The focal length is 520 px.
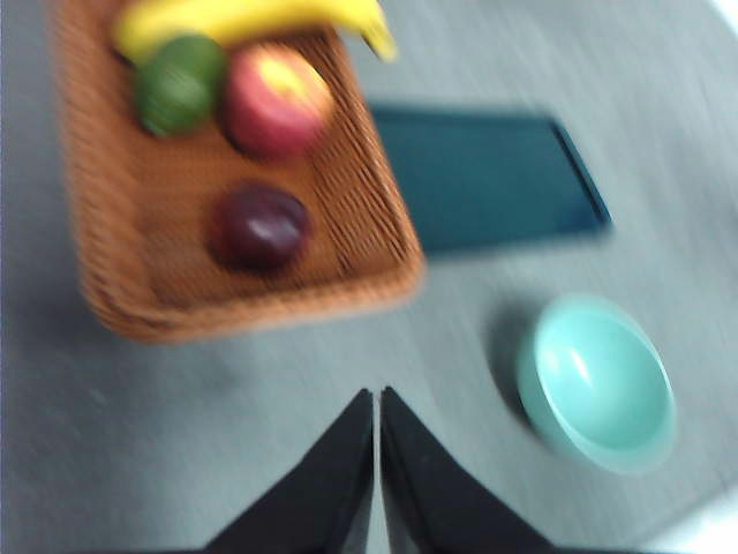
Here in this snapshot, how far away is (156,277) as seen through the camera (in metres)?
0.326

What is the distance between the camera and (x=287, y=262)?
331 millimetres

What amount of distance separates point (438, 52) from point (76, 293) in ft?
1.390

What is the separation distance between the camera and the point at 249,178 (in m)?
0.385

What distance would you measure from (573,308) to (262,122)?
0.895ft

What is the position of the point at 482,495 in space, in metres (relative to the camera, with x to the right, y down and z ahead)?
(0.016, 0.032, 0.078)

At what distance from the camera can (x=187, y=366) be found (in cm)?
32.1

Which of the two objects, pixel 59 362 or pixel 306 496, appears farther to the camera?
pixel 59 362

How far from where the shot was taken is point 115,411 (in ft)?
0.972

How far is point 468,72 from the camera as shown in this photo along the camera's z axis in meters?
0.561

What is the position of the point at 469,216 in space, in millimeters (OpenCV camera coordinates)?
(82, -54, 465)

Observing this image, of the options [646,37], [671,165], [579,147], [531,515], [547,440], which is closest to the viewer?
[531,515]

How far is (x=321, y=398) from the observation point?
1.130 ft

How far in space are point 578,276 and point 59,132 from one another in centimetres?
43.4

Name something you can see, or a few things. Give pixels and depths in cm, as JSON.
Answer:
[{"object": "banana", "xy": [248, 19], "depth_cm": 38.3}, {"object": "wicker basket", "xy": [381, 221], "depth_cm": 36.2}, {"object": "green fruit", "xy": [180, 84], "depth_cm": 33.9}, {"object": "dark maroon plum", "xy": [262, 229], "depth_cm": 31.0}, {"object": "red-yellow apple", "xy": [278, 100], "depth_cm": 34.2}]

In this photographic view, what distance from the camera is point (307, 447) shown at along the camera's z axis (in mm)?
328

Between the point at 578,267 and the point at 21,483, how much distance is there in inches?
17.73

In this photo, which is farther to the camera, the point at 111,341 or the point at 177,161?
the point at 177,161
